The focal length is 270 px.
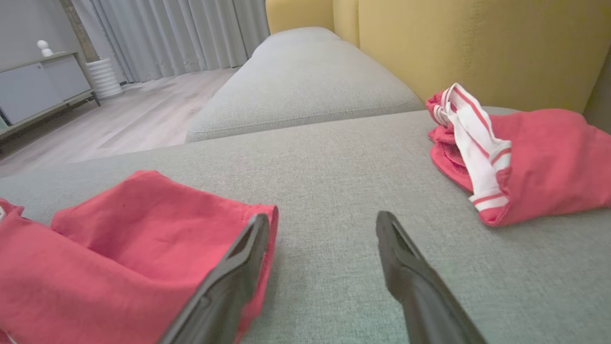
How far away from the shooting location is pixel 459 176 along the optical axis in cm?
23.2

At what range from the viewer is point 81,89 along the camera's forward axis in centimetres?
263.0

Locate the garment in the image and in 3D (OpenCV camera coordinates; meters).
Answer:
[132,238], at (-0.113, 0.044, 0.176)

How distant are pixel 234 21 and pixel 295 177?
12.410 feet

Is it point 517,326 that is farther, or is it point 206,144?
point 206,144

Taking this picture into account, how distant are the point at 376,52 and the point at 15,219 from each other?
1.17 m

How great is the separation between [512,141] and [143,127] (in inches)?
84.42

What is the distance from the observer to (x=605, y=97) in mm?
495

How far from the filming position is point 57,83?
237.0cm

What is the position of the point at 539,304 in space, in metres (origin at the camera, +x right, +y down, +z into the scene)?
(0.134, 0.075, 0.138)

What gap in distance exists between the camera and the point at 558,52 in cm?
47.5

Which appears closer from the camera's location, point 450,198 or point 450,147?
point 450,198

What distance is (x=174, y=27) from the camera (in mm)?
3491

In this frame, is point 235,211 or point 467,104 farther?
point 467,104

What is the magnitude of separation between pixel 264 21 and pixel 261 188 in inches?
147.19

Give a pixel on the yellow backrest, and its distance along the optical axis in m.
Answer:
[488,30], 0.479 m

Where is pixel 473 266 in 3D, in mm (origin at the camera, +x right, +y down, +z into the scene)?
(109, 61, 164)

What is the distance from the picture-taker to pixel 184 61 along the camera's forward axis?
3689mm

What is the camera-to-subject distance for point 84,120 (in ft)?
7.82
